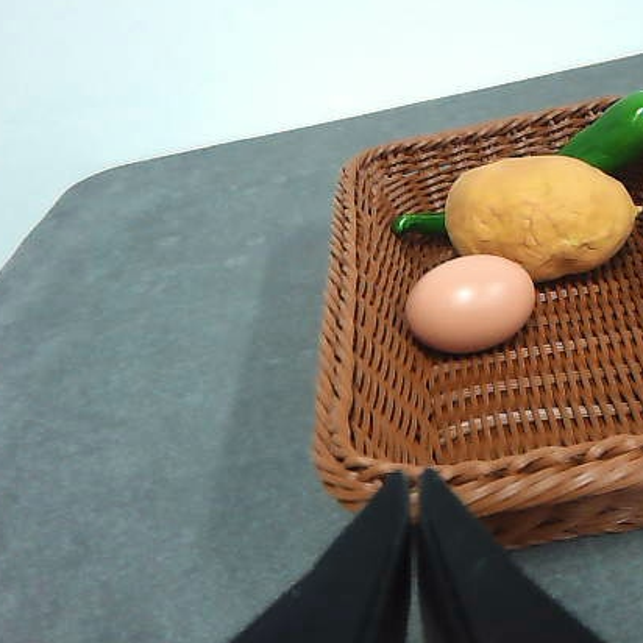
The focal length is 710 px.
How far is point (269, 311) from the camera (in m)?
0.417
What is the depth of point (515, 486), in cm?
19.3
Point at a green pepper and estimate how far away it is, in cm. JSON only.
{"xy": [629, 128], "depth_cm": 37.5}
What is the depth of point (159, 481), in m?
0.310
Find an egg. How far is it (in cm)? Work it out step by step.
Location: (470, 303)
Edge pixels: (408, 324), (532, 282)
Span in the image = √((532 − 408)² + (324 − 282)²) = 131 px
Physical span ≈ 5.9 cm
Distance = focal length × physical span ÷ span in the image = 710 × 5.9 ÷ 131 = 32.0 cm
